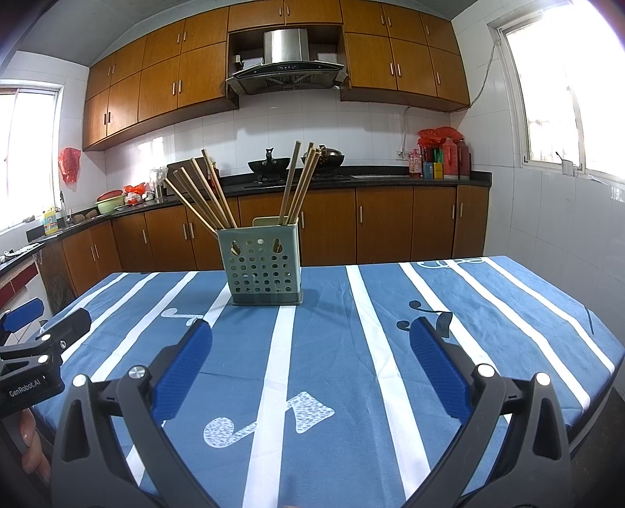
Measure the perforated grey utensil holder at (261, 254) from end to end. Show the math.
Actual span ≈ 15.4 cm
Opposite edges: (256, 218), (263, 305)
Apparent span = √((263 - 256)² + (305 - 218)²) = 87 px
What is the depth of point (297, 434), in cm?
17.9
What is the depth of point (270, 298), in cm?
40.5
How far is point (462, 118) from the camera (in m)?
1.619
